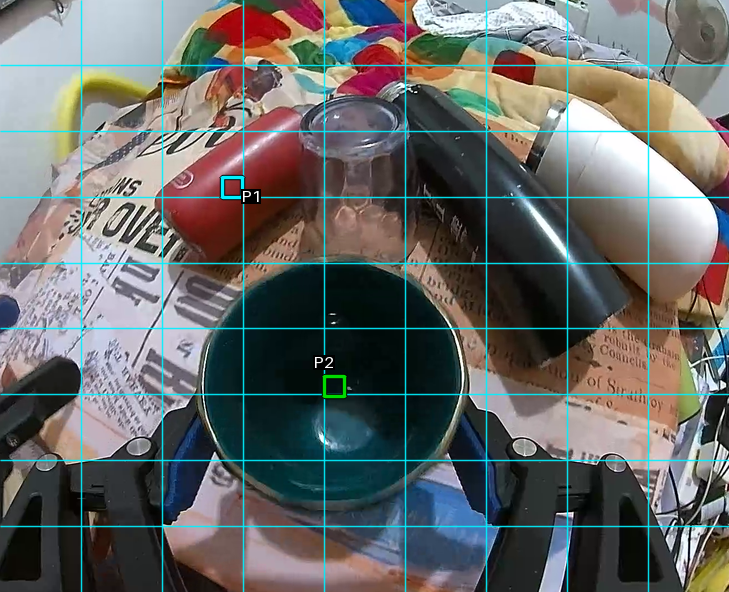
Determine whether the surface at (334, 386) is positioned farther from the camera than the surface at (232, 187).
no
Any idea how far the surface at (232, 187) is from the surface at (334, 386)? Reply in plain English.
Looks like 12.5 centimeters.
